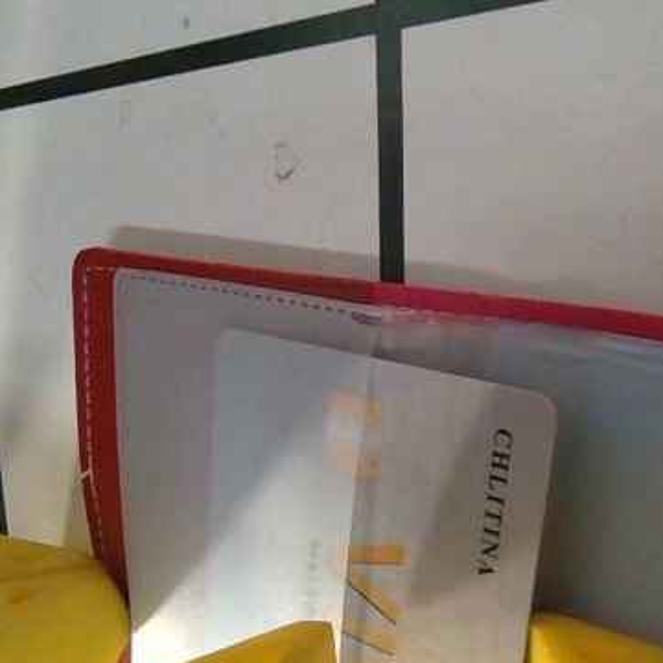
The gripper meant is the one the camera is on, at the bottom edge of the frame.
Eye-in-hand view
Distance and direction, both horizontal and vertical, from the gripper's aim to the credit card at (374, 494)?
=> 0.7 cm to the left, 1.6 cm up
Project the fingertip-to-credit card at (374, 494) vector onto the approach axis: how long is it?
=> 1.3 cm
